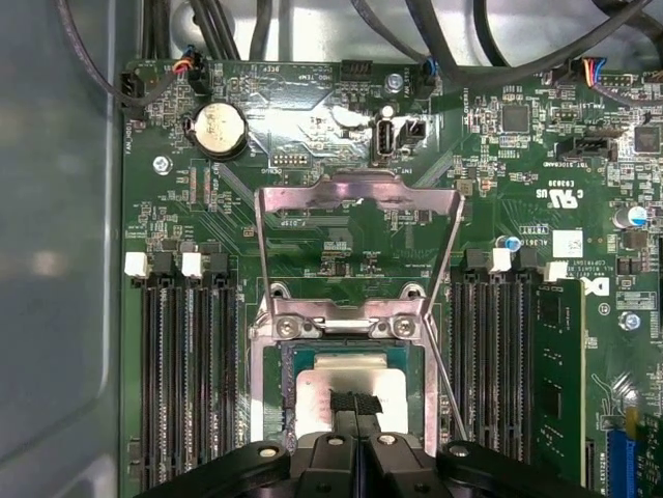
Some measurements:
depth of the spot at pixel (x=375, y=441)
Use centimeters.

11.0 cm

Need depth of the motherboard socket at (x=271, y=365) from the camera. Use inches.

6.5 in

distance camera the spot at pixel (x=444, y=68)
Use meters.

0.150 m

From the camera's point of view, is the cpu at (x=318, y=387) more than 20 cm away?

no

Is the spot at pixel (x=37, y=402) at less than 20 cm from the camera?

yes

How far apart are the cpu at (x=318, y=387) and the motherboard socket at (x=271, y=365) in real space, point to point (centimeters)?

2.1 cm

